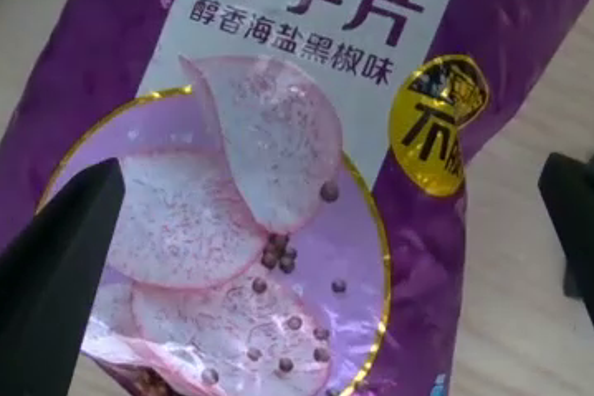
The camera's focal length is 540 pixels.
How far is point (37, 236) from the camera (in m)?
0.093
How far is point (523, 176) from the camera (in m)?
0.223
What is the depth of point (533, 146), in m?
0.225
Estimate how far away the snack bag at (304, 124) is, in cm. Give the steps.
Actual size ≈ 12.1 cm
Edge pixels: (55, 31), (464, 184)
Size in the image = sqrt((464 - 55)^2 + (184 - 31)^2) = 437 px
Distance = focal length * actual size / size in the image = 540 * 12.1 / 437 = 15.0 cm
